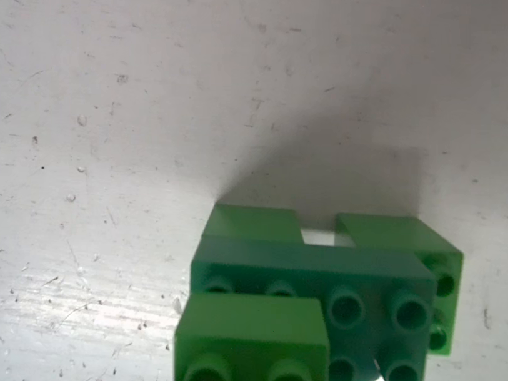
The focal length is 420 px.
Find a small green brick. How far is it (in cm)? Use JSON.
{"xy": [240, 222], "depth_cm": 14.8}
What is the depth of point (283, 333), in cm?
8.7
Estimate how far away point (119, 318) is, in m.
0.173
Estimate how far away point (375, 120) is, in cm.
15.8
